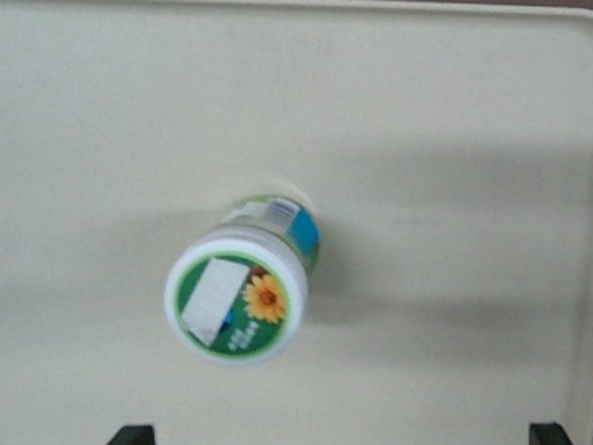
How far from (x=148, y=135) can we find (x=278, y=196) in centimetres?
7.1

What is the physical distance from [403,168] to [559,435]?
0.668ft

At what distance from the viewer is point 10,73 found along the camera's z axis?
32.7 centimetres

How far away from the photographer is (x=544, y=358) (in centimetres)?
32.9

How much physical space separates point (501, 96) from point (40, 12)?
224mm

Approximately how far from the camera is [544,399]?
335mm

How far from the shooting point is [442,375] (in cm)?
34.0

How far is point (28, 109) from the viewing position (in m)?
0.331

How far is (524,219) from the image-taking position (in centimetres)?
31.0

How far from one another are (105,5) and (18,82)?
0.193ft

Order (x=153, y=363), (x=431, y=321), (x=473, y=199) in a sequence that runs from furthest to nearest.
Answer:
(x=153, y=363), (x=431, y=321), (x=473, y=199)

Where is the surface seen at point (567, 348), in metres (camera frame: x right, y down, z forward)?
(0.145, 0.068, 0.325)

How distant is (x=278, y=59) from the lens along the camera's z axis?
307mm

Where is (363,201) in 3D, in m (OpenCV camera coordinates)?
(0.035, -0.011, 0.320)

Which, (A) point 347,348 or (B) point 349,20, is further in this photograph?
(A) point 347,348

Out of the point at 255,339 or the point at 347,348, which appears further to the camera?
the point at 347,348

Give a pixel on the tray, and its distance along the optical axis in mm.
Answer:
(477,130), 302 mm

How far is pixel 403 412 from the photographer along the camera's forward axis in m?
0.349
